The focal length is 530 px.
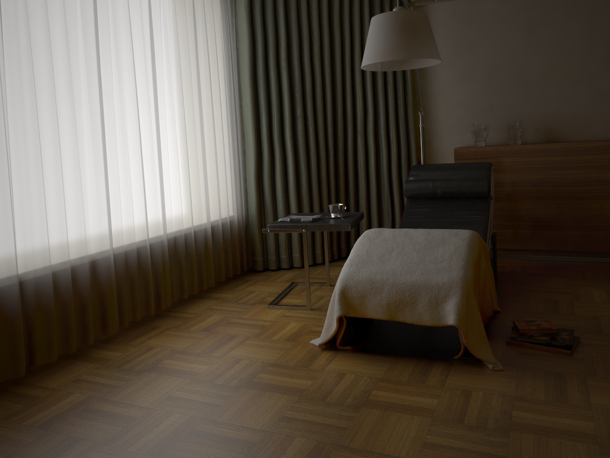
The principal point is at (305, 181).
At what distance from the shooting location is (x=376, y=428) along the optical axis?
1.83 metres

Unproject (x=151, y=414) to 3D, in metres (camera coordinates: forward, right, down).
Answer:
(2.01, -0.59, 0.89)

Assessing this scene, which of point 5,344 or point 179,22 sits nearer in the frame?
point 5,344

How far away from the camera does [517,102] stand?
4436mm

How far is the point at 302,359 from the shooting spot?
2.45 metres

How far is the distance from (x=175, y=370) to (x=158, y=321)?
0.77 metres

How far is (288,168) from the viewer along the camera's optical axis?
165 inches

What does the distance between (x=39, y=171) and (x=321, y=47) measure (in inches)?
100

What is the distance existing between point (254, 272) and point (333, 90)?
1629mm

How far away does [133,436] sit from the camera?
1.87 metres

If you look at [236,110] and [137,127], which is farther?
[236,110]

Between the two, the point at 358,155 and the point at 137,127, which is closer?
the point at 137,127

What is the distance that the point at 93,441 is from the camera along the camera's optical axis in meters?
1.85

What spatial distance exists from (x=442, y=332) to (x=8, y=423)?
1966 millimetres

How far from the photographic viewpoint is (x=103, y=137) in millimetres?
2805

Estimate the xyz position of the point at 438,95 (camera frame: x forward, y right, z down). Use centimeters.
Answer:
(470, 119, -77)

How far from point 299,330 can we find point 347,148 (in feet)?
6.54

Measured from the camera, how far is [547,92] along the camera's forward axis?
4338 millimetres

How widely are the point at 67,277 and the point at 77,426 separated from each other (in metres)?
0.82

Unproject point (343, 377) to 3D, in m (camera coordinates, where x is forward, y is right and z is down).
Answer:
(2.24, 0.16, 0.83)

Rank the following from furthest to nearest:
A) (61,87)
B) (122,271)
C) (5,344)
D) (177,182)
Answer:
(177,182) → (122,271) → (61,87) → (5,344)

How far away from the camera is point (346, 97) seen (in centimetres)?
441

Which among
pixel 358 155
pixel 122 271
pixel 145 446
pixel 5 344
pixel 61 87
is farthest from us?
pixel 358 155
